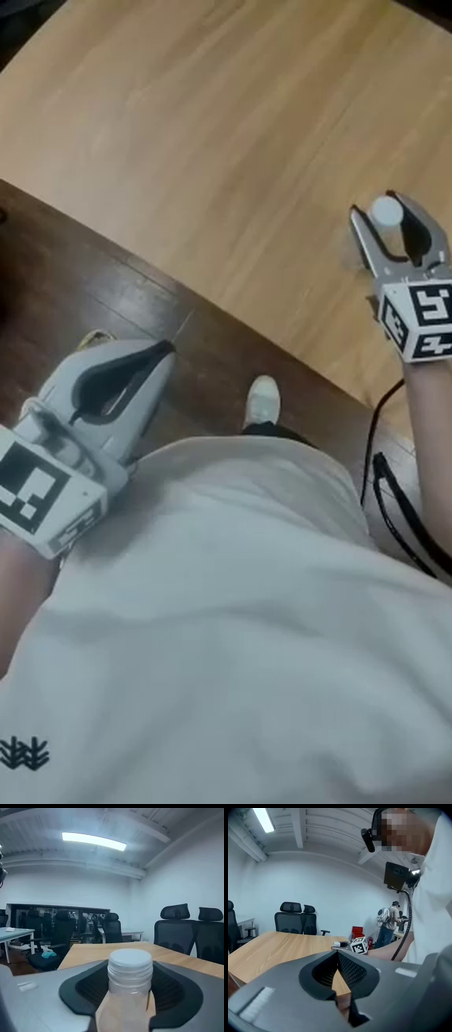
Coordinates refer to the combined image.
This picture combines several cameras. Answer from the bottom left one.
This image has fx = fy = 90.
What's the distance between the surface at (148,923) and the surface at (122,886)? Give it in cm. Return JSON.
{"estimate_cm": 123.3}
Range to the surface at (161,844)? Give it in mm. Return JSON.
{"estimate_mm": 1107}
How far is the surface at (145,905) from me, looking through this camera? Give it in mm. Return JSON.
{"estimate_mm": 1762}
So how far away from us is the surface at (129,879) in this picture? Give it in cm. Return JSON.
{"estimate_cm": 227.5}
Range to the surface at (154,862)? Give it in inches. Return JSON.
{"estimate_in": 57.5}
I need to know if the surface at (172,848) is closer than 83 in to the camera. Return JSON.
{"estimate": true}
